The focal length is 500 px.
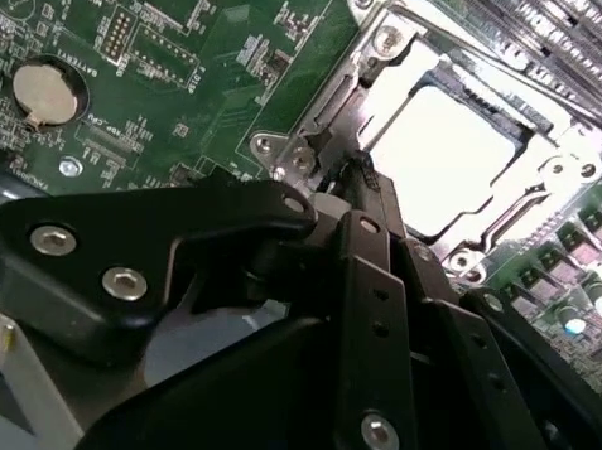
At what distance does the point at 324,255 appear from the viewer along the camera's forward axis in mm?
114

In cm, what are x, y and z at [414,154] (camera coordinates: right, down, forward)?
(3.7, -2.3, 15.9)

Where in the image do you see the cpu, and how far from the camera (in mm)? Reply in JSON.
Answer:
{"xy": [444, 158], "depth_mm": 159}

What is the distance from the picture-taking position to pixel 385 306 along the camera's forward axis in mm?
91

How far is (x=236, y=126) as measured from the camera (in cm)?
16.9

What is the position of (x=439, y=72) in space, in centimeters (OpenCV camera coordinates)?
(4.2, -4.6, 14.9)

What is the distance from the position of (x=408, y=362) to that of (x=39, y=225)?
2.43 inches

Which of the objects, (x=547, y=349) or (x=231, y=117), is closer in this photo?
(x=547, y=349)

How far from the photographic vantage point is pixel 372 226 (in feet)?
0.41

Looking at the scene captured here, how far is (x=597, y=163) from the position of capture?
162 millimetres

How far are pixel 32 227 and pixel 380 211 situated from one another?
8.6cm

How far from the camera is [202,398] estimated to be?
0.07m

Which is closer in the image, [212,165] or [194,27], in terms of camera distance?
[194,27]

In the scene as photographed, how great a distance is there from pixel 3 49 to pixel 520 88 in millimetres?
163

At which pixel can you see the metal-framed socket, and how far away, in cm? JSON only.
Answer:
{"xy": [359, 46], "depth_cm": 14.6}

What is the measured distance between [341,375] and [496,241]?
126mm

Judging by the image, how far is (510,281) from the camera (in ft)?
0.64

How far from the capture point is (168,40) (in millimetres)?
155
